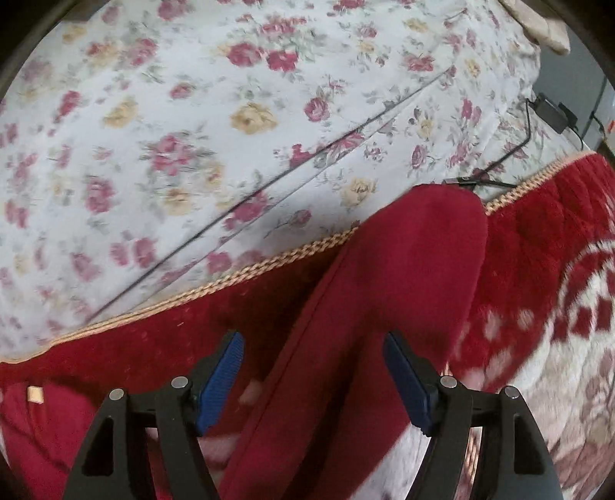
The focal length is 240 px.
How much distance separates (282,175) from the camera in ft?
0.48

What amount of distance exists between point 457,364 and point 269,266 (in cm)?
15.5

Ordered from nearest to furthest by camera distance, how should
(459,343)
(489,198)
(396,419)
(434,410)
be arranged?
(434,410) < (396,419) < (459,343) < (489,198)

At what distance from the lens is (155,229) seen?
0.13 meters

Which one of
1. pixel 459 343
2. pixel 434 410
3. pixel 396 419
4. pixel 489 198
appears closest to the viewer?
pixel 434 410

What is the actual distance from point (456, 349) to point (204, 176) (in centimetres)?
19.9

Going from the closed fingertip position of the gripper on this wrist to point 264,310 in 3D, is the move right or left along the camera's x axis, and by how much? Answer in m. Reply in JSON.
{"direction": "left", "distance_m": 0.034}

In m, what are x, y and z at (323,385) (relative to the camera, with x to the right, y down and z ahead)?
(0.007, 0.057, 0.110)

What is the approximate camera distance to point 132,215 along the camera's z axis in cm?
12.4

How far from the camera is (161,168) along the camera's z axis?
11.9cm

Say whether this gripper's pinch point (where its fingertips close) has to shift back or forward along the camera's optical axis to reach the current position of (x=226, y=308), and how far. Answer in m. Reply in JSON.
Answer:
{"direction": "forward", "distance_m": 0.041}

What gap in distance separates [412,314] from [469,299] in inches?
1.53

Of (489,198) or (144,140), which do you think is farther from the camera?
(489,198)

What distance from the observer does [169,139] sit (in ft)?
0.37

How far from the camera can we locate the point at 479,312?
12.8 cm

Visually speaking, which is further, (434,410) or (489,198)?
(489,198)

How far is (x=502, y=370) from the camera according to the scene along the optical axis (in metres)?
0.11

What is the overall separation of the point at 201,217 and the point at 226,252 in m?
0.03

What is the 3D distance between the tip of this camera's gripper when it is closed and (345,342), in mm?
20

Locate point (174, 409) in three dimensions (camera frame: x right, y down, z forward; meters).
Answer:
(-0.042, 0.043, 0.056)

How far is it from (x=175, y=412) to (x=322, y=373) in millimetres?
75

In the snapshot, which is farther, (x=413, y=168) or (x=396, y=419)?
(x=413, y=168)

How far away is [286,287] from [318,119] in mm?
122

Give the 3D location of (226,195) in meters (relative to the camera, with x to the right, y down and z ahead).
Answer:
(-0.053, -0.050, 0.140)

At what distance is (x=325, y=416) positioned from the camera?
0.10m

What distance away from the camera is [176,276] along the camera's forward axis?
0.16 meters

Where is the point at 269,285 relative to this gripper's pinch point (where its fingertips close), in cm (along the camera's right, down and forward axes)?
(-3.1, -2.7, 4.6)
